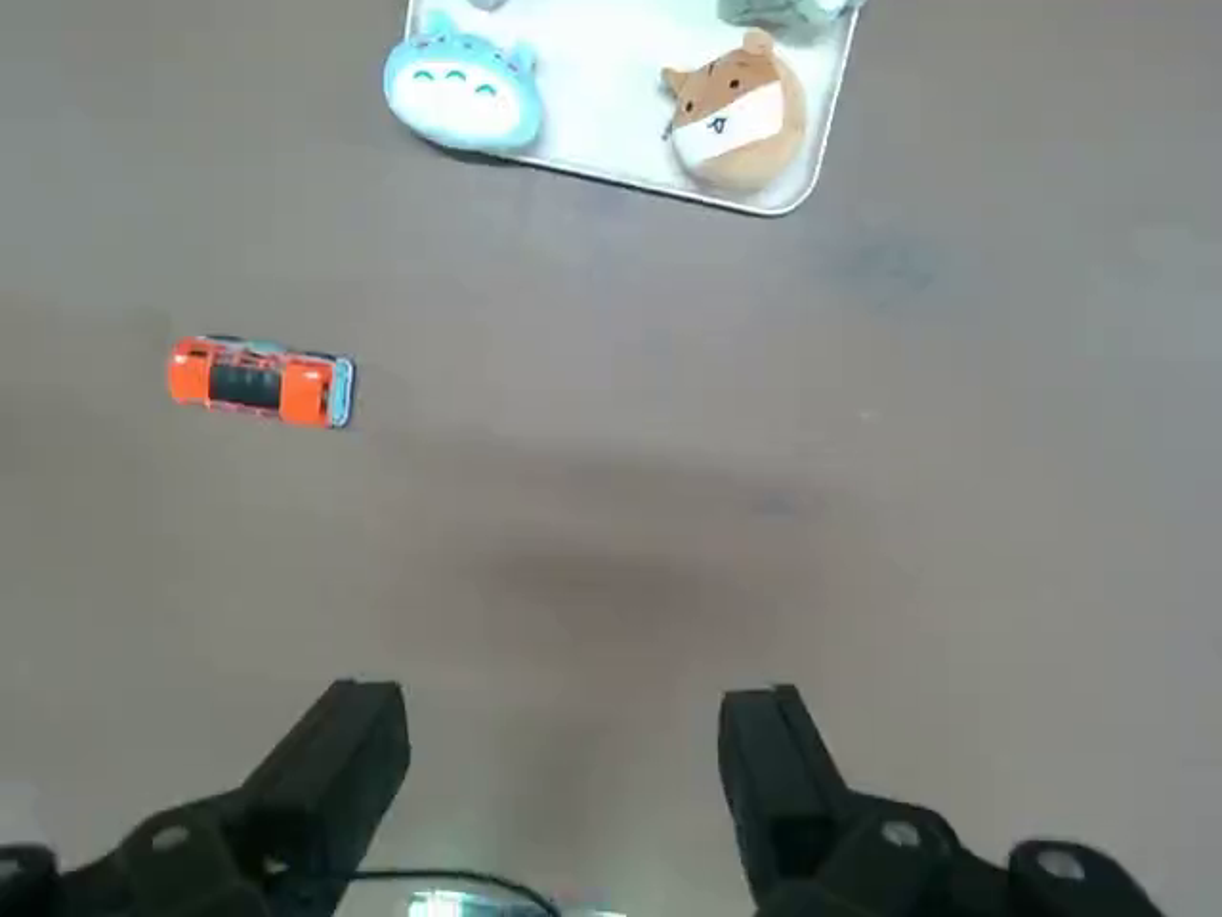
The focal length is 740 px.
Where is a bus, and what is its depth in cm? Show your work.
Location: (260, 379)
Edges: (255, 412), (266, 346)
Size in pixels = sqrt((266 - 255)**2 + (412 - 346)**2) = 67 px
Actual size ~ 5.0 cm
Depth = focal length * actual size / size in pixels = 740 * 5.0 / 67 = 55.2 cm
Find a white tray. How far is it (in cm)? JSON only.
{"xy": [631, 136], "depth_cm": 53.4}
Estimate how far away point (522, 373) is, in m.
0.567
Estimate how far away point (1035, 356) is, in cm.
57.0
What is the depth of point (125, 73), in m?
0.521
